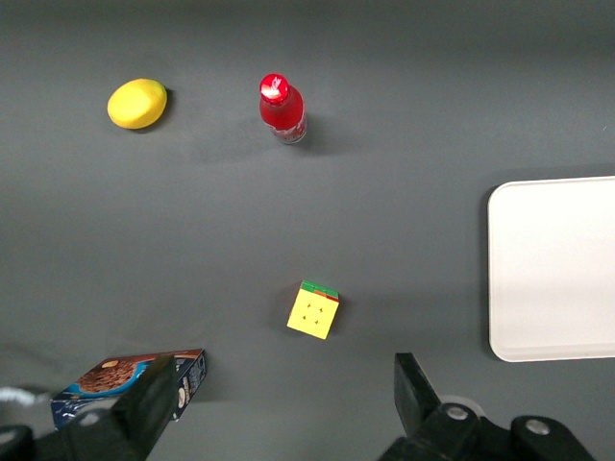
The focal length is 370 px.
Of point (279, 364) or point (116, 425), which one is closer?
point (116, 425)

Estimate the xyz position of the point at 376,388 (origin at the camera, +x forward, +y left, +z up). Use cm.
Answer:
(57.0, -10.1, -23.5)

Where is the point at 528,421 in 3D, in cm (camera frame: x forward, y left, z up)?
(9.7, -5.7, -4.8)

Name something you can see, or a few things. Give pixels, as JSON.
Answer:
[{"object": "box", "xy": [130, 382]}]

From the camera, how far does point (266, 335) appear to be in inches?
22.23

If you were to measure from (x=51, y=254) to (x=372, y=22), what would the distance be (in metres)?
0.57

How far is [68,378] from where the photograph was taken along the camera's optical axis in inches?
22.49

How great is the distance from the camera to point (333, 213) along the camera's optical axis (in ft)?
1.77

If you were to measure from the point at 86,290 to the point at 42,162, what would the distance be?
19.5 centimetres

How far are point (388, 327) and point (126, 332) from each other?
1.310 ft

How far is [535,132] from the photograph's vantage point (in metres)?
0.52

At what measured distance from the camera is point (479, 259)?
54.3cm

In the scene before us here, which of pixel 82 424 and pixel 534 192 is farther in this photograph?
pixel 534 192

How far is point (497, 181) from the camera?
0.53 metres

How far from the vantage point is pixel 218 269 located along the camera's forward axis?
552 mm

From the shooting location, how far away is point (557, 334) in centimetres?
55.3

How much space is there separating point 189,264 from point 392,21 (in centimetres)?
44.9
